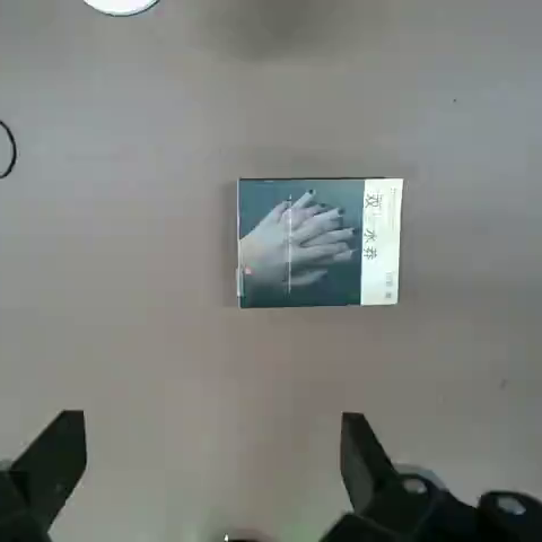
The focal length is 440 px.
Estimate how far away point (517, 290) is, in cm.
59.4
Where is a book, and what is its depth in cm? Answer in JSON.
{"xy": [318, 239], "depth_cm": 56.3}
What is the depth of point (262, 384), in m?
0.629
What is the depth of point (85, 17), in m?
0.529
